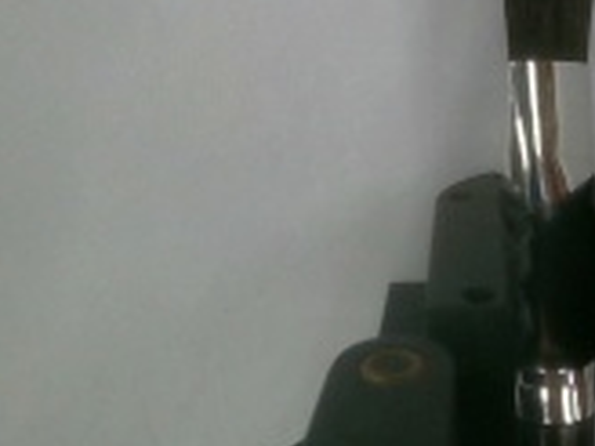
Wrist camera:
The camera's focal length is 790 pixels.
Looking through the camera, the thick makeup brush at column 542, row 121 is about 0.086 m away.
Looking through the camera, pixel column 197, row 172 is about 0.113 m away.
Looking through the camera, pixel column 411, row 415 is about 0.061 m away.
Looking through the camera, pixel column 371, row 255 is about 0.111 m away.
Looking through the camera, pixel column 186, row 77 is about 0.112 m away.
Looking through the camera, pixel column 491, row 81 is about 0.105 m away.
